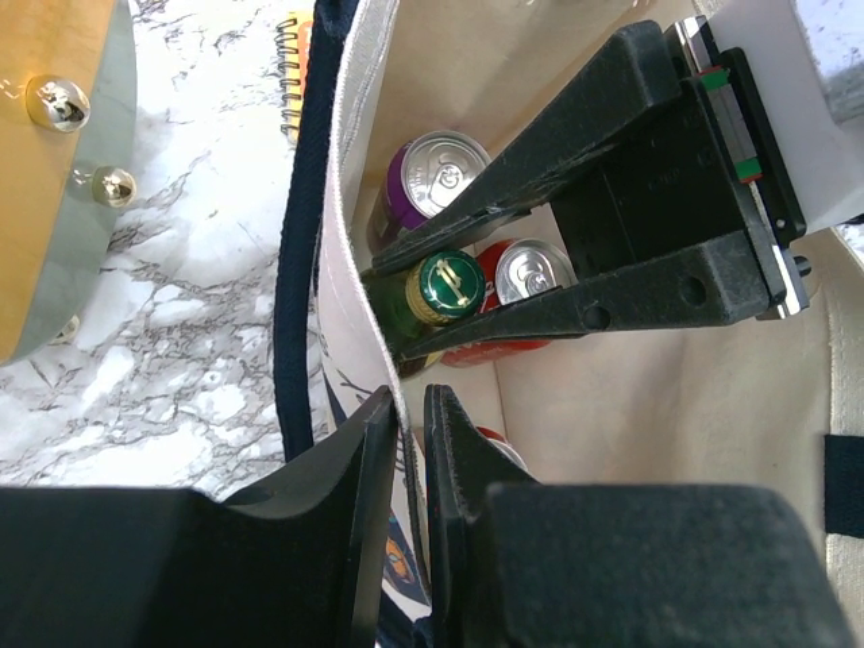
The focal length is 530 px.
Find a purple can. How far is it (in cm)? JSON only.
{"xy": [436, 165], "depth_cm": 28.7}
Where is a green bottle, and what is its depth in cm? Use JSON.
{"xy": [419, 300], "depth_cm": 19.1}
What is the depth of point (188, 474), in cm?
33.5
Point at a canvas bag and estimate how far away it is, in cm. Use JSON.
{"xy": [736, 404], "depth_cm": 25.1}
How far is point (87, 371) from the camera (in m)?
0.328
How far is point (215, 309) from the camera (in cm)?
35.5
